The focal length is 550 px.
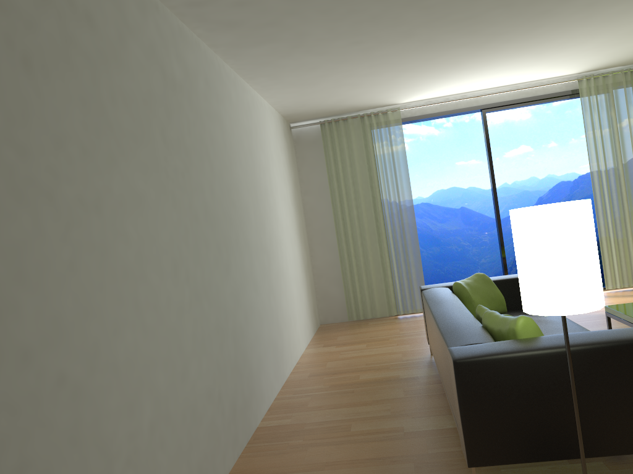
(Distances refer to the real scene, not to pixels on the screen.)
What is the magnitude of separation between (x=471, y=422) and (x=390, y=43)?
305 cm

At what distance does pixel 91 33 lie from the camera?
7.21ft

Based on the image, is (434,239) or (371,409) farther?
(434,239)

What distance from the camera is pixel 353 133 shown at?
6878 mm

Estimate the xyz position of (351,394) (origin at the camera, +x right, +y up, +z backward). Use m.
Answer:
(0.26, -1.18, -4.10)

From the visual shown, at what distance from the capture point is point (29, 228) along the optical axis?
5.42ft

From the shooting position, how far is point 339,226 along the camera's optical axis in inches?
274

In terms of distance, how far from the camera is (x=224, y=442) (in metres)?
3.04

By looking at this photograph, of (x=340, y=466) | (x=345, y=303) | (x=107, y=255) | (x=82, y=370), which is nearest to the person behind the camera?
(x=82, y=370)

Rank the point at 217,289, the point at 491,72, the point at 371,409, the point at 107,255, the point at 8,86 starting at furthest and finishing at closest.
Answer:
the point at 491,72 > the point at 371,409 > the point at 217,289 > the point at 107,255 > the point at 8,86

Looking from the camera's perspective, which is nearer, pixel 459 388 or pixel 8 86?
pixel 8 86

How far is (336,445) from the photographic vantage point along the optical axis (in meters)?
3.20

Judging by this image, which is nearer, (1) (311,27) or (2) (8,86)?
(2) (8,86)

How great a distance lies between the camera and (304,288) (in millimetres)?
6341

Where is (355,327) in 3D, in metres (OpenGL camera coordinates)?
(0.47, -1.10, -6.66)

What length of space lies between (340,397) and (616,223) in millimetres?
4423

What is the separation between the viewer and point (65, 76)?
6.43 feet

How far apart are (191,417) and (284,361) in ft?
7.12

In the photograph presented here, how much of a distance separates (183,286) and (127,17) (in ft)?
4.29

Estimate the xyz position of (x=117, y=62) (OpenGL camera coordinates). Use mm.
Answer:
(-867, 762, -2392)

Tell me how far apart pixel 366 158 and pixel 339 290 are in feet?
5.69

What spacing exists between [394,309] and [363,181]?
1.66 meters

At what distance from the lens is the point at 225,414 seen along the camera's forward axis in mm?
3112
